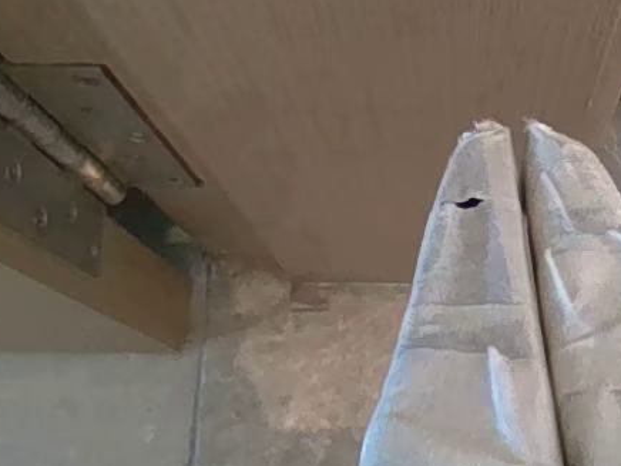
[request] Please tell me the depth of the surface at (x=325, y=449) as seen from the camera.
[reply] 0.667 metres.
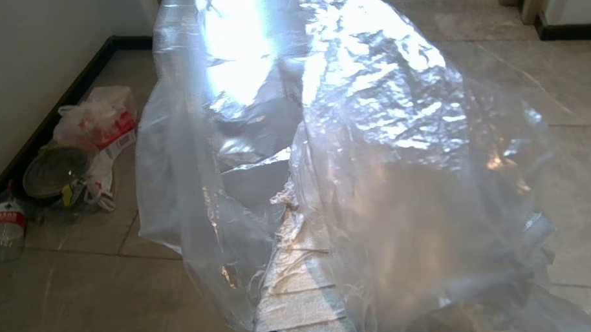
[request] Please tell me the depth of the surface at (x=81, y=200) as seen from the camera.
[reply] 0.961 metres.
